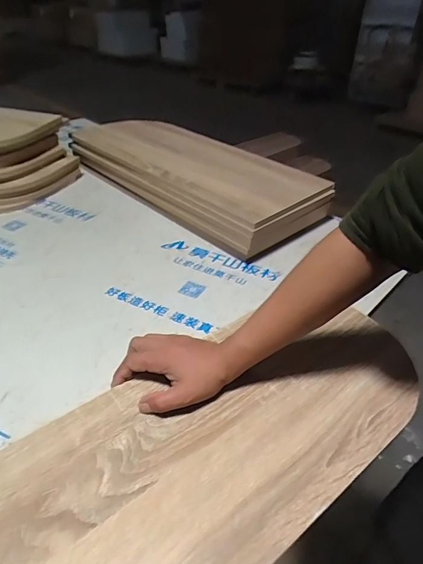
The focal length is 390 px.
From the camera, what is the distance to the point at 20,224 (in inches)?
30.17

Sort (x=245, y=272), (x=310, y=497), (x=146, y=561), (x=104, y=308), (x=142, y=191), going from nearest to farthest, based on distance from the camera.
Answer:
(x=146, y=561)
(x=310, y=497)
(x=104, y=308)
(x=245, y=272)
(x=142, y=191)

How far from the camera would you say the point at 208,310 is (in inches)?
22.99

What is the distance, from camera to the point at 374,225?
333 mm

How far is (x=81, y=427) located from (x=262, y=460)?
0.625 ft

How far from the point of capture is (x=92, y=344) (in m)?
0.52

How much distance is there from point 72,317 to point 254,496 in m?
0.35

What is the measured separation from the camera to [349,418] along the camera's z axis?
1.404ft

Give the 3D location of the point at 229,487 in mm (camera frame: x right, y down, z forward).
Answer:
(17, 192, 364)

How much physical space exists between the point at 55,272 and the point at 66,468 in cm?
35.2

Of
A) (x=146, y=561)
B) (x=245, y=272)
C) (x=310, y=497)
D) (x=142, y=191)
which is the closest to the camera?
(x=146, y=561)

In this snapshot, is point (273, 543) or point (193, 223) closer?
point (273, 543)

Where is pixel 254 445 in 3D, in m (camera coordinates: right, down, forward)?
(0.044, 0.168, 0.399)

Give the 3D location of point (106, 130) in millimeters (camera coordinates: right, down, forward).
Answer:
(-264, -380, 977)

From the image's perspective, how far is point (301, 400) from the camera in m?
0.45

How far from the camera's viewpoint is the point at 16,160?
810mm

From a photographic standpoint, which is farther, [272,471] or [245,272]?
[245,272]

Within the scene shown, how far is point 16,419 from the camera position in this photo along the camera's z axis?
43.1cm

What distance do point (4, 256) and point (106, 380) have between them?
13.86 inches

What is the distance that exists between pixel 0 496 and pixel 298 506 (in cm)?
27.0

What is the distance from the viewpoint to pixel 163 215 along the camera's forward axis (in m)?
0.79

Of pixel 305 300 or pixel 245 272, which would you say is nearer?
pixel 305 300

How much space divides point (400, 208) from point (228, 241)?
0.39 meters
